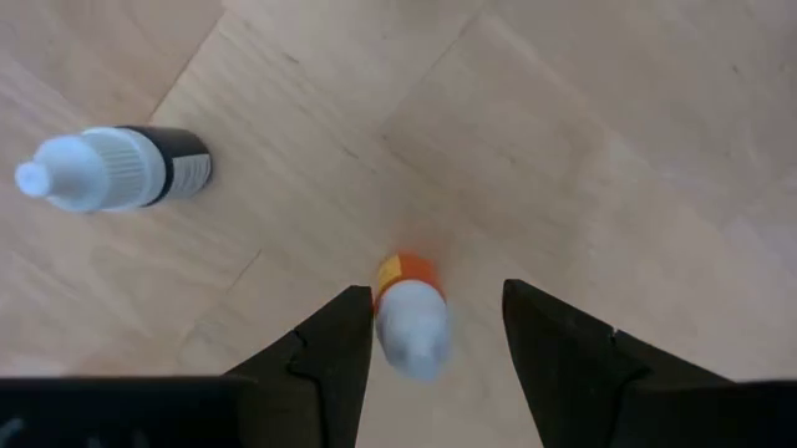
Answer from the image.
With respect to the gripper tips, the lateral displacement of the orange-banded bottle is 0.8cm to the left.
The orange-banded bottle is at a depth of 9.1cm.
